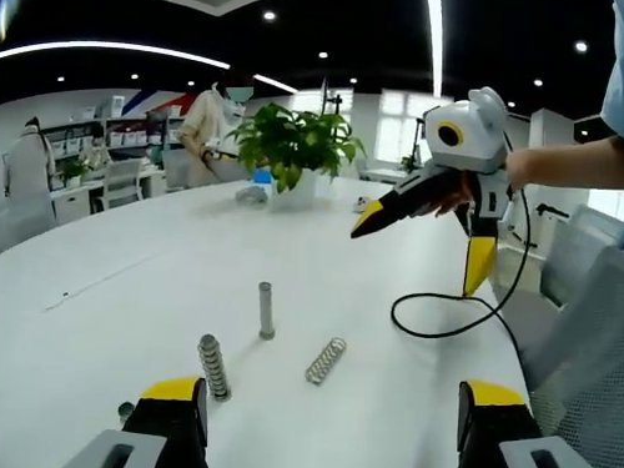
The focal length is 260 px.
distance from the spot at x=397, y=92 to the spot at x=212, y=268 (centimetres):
594
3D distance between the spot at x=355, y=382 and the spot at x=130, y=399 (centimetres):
19
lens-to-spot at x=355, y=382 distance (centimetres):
19
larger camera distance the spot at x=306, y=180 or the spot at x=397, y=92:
spot at x=397, y=92
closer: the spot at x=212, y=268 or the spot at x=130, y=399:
spot at x=130, y=399
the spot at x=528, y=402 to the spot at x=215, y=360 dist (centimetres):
27
